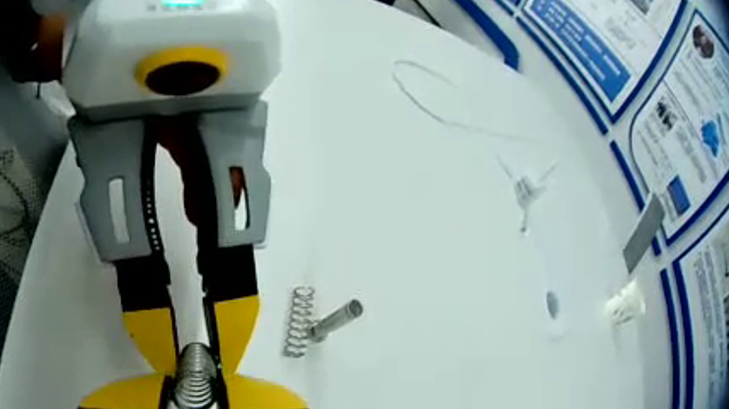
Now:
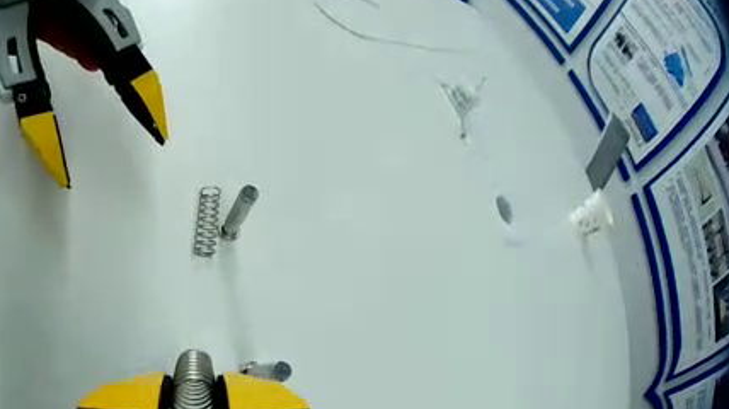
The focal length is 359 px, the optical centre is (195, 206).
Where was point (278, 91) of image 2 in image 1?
[367, 181]
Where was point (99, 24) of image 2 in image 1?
moved
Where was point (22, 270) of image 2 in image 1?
[102, 354]
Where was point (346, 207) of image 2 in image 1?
[422, 309]
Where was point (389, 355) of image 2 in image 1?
out of view
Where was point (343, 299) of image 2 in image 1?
[410, 400]
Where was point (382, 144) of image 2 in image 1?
[456, 241]
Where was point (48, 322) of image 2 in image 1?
out of view
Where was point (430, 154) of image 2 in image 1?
[495, 251]
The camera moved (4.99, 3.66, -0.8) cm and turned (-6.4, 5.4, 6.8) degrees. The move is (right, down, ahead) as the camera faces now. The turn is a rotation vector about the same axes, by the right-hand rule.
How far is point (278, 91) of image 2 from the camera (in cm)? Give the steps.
Match in image 1: (367, 181)
Lens distortion: too large to triangulate
Depth by eye ≈ 34.8 cm
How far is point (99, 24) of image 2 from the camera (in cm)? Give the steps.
Match in image 1: it moved, so can't triangulate
Depth by eye ≈ 20.9 cm
